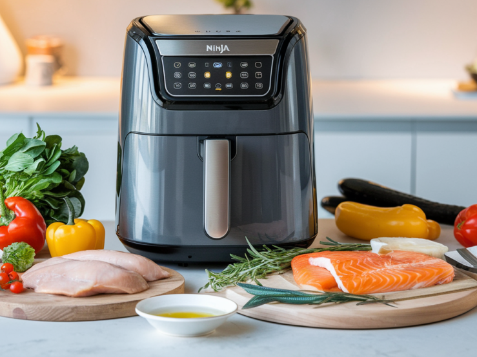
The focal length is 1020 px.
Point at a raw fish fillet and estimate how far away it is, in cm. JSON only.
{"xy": [382, 270], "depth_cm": 114.5}
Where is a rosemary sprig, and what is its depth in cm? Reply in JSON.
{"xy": [266, 263], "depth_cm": 120.3}
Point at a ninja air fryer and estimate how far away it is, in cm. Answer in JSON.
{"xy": [214, 137], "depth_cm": 124.0}
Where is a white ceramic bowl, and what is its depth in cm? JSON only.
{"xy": [186, 306], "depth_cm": 108.0}
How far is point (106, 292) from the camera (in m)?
1.128
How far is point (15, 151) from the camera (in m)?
1.407
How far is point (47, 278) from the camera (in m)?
1.137
